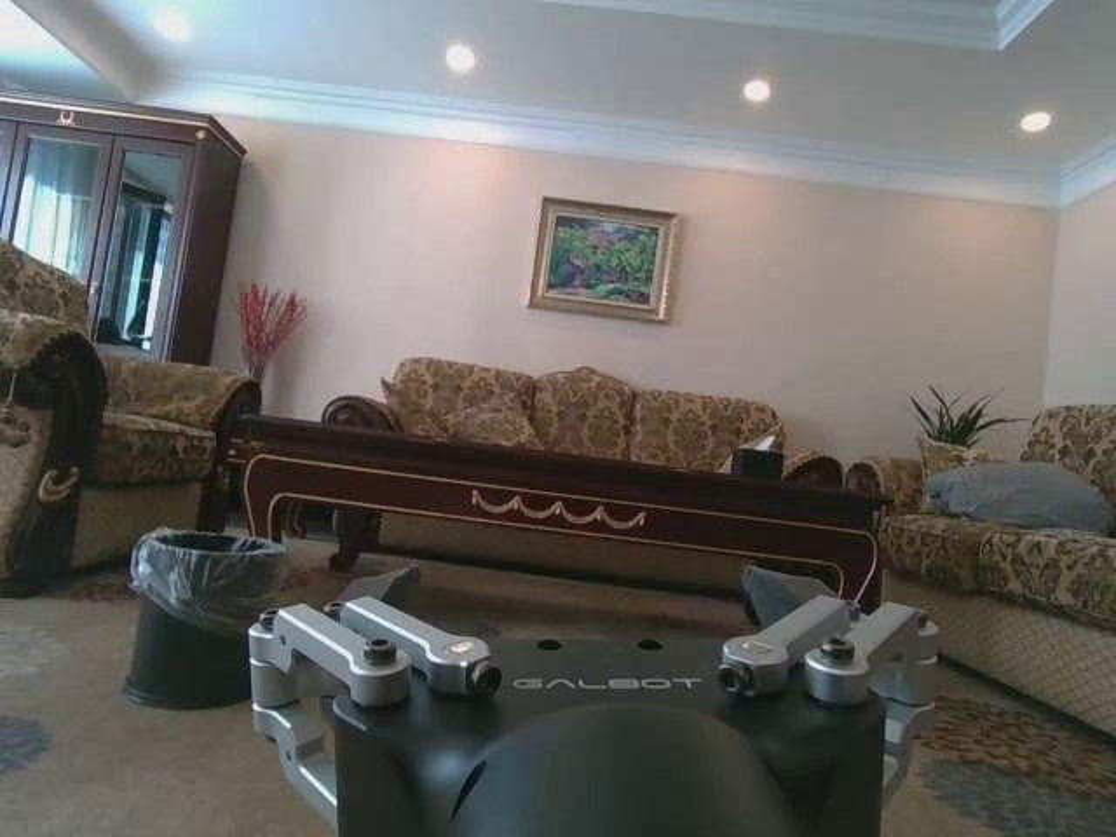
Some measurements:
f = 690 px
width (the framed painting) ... 0.80 meters.
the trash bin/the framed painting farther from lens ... The framed painting.
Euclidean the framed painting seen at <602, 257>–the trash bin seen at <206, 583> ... 3.21 meters.
